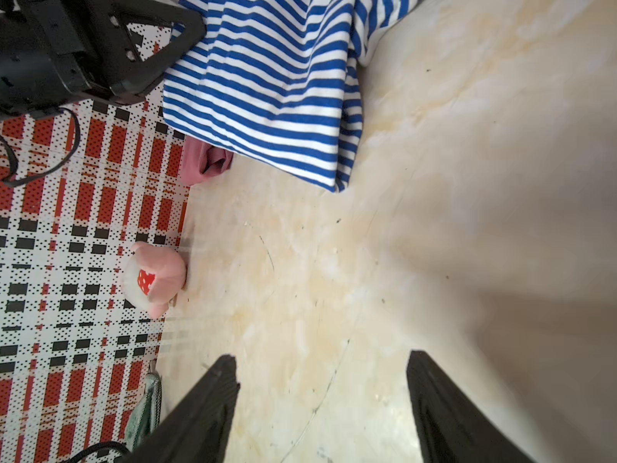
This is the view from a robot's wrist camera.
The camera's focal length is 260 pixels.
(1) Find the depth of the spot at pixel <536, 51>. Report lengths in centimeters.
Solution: Approximately 9.6 cm
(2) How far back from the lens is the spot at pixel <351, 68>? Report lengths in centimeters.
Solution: Approximately 15.6 cm
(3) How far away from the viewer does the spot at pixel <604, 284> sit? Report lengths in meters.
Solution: Approximately 0.075 m
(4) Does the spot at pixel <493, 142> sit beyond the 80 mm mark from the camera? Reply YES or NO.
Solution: YES
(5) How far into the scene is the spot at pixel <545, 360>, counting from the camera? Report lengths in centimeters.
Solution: Approximately 8.3 cm
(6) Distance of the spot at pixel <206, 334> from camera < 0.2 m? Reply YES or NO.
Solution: NO
